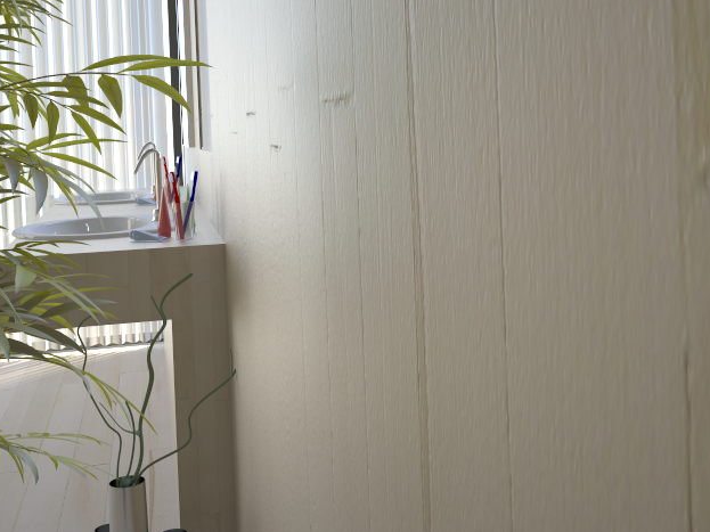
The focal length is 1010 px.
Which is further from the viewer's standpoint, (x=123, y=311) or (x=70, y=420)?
(x=70, y=420)

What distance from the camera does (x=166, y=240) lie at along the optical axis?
103 inches

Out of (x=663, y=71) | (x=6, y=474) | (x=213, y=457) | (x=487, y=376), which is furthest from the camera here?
(x=6, y=474)

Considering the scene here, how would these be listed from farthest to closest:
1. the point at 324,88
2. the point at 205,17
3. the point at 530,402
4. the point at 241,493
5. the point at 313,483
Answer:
the point at 205,17
the point at 241,493
the point at 313,483
the point at 324,88
the point at 530,402

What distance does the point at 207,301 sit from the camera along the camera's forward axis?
2518 millimetres

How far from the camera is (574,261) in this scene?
43cm

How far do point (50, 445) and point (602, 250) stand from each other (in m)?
3.41

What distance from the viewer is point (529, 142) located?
47 cm

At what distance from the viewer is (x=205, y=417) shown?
256 centimetres

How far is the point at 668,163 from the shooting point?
1.13 feet

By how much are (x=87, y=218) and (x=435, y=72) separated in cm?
275

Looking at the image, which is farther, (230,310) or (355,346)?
(230,310)

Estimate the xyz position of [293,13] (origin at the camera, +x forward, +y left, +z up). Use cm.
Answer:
(118, 7, 30)

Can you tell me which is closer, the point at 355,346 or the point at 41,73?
the point at 355,346

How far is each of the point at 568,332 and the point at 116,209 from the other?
11.0 ft

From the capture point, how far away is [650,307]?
0.37 meters

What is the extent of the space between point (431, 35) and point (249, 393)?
4.96 feet

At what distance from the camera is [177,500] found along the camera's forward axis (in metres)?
2.88

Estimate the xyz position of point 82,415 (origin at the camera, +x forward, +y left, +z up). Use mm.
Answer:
(3913, 1009, -546)

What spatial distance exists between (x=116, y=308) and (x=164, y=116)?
99.3 inches

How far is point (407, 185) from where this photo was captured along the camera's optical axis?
71cm

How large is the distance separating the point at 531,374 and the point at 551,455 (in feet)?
0.13

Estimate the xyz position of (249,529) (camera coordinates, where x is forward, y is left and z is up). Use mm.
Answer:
(2228, 221, -549)
